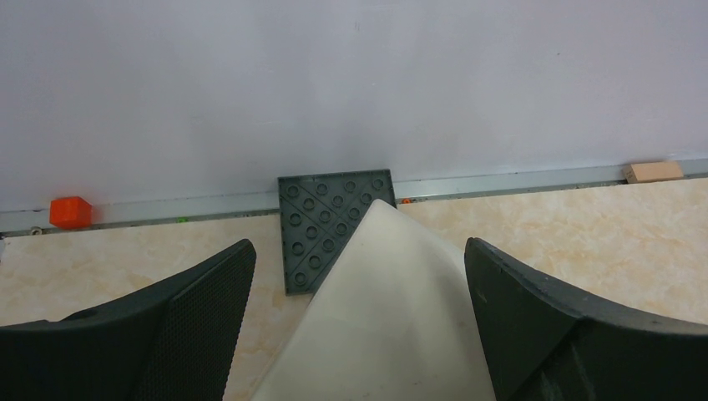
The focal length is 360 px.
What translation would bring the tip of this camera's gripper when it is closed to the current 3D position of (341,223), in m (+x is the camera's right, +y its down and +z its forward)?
(-0.020, 0.005, 0.242)

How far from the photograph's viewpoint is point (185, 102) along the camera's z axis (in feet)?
0.884

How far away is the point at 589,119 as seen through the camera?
379mm

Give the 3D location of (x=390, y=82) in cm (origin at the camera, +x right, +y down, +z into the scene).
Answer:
(2.4, -9.3, 28.3)

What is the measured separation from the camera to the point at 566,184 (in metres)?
0.474

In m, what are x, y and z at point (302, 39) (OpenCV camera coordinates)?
(-0.037, -0.104, 0.232)

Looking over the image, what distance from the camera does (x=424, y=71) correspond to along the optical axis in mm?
278

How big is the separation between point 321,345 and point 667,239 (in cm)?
51.4

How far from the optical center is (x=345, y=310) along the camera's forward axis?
0.128 metres

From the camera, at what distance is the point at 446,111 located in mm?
330

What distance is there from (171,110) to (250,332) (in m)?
0.214

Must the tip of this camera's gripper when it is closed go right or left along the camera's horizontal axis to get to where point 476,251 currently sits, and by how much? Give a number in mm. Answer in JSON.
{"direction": "right", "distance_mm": 43}

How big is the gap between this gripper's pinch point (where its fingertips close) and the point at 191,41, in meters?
0.171

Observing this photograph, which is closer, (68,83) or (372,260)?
(372,260)

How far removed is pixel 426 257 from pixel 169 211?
13.72 inches

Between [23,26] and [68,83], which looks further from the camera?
[68,83]

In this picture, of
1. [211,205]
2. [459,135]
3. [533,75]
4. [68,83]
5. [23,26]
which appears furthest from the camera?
[211,205]

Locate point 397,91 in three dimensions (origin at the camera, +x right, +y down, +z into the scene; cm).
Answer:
(3.1, -8.9, 29.5)

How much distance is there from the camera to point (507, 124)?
1.192 feet

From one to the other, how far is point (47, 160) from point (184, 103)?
0.494ft

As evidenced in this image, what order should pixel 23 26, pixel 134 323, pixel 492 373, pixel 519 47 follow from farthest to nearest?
pixel 519 47 → pixel 23 26 → pixel 492 373 → pixel 134 323

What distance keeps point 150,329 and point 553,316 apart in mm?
87

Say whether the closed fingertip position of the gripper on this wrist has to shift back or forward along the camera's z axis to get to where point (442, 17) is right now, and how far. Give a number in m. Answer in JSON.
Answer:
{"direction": "forward", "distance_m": 0.081}

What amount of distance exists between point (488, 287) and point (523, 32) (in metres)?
0.213

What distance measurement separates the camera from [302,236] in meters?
0.384

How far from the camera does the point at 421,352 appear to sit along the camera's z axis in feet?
0.411
